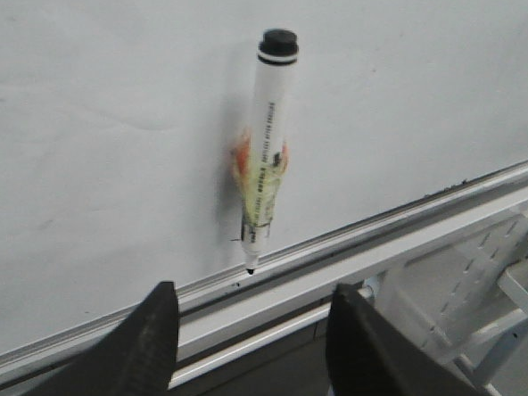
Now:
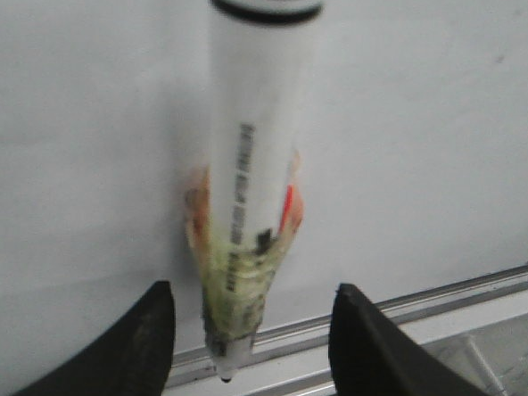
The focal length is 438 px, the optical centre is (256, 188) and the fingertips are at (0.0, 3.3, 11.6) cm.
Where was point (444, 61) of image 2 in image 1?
[348, 73]
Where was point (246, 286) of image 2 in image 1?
[268, 188]
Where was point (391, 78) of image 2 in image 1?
[324, 82]
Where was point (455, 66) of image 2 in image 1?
[353, 75]
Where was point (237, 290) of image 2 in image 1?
[263, 190]
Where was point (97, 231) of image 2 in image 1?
[185, 177]
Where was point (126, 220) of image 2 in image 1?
[200, 170]
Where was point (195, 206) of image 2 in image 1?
[238, 155]
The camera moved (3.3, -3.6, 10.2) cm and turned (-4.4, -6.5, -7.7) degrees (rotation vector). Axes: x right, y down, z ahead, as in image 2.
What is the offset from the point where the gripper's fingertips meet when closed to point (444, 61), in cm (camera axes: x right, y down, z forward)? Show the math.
In image 1: (348, 73)
Lens distortion: small, but the point shifts too little to triangulate reliably
Depth by eye ≈ 10.4 cm
Right of the camera = (x - centre x) * depth / focal length = (444 - 256) * 10.4 / 438 = 4.5 cm
Down from the camera = (y - centre y) * depth / focal length = (61 - 188) * 10.4 / 438 = -3.0 cm
From the fingertips = (right, down, depth) - fingertips = (4.5, -3.0, 10.4) - (0.0, 3.3, 11.6) = (4.5, -6.3, -1.2) cm
Between the fingers? no
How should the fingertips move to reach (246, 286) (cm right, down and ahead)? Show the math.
In image 1: (268, 188)
Lens distortion: small
Corrected for the turn = (268, 188) rotated by (4.4, 6.5, 7.7) degrees = (320, 159)
Shift in y = 159 - 286 = -127 px
Pixels from centre = 159 - 188 = -29 px
Depth = (focal length * move down - pixels from centre * move ahead) / shift = (438 * (-3.6) - (-29) * 10.2) / (-127) = (-1576.8 - (-295.8)) / (-127) = -1281 / (-127) = 10.1 cm
Right of the camera = (x - centre x) * depth / focal length = (246 - 256) * 10.1 / 438 = -0.2 cm
Down from the camera = (y - centre y) * depth / focal length = (286 - 188) * 10.1 / 438 = 2.3 cm
From the fingertips = (right, down, depth) - fingertips = (-0.2, 2.3, 10.1) - (0.0, 3.3, 11.6) = (-0.2, -1.0, -1.5) cm
Between the fingers? maybe
